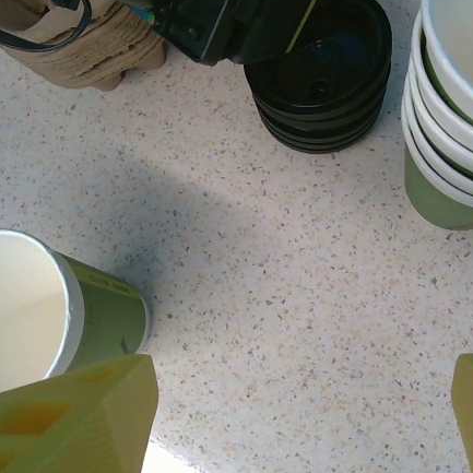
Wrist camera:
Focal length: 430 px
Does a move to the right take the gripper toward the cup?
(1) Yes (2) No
(2)
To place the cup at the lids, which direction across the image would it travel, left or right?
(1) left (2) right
(2)
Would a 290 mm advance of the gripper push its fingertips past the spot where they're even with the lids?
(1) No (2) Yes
(2)
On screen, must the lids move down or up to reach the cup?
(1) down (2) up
(1)
